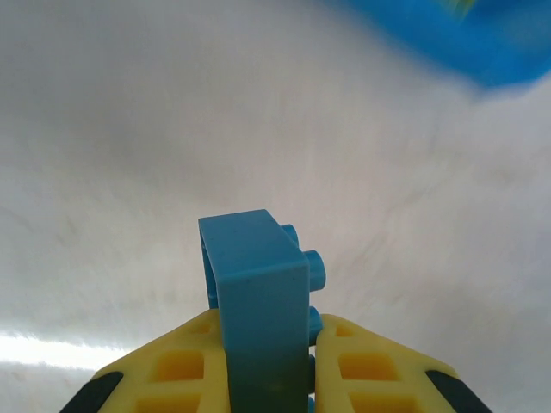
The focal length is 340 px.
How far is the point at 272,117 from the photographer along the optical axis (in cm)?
20.6

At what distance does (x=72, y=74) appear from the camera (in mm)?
159

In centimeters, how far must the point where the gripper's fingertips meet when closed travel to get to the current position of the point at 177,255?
11.0

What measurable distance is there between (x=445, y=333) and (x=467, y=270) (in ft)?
0.197

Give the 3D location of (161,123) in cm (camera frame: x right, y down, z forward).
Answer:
(-5.8, -4.5, 17.8)

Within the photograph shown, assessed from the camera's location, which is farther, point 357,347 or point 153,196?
point 153,196

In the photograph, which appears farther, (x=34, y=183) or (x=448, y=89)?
(x=448, y=89)

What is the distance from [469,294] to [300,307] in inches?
12.06

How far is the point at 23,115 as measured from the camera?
15.2cm

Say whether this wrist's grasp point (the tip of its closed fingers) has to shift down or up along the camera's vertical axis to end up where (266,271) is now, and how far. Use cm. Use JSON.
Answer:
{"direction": "up", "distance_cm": 2.3}

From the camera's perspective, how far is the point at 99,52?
0.533 feet

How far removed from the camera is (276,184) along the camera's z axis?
212 mm

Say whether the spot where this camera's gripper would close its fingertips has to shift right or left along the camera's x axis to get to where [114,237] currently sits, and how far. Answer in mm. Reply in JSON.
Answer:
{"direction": "left", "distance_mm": 81}

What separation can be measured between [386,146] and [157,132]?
0.161 m

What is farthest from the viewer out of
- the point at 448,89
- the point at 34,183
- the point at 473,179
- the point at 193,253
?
the point at 473,179

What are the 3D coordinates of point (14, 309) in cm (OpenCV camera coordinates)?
(-12.1, 4.8, 15.7)

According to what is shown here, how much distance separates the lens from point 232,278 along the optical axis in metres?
0.064

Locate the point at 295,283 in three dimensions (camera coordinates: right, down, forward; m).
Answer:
(0.005, 0.015, 0.068)

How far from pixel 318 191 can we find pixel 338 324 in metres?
0.152

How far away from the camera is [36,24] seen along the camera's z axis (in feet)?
0.495

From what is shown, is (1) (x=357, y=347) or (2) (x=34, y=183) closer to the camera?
(1) (x=357, y=347)

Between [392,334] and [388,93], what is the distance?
187 mm

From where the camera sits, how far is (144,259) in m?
0.181

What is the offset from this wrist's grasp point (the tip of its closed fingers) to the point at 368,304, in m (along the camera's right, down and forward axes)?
(0.073, 0.038, 0.163)

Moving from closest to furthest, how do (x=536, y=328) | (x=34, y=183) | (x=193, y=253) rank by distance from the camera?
(x=34, y=183) < (x=193, y=253) < (x=536, y=328)

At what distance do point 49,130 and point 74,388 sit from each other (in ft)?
0.427

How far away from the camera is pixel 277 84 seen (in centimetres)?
20.6
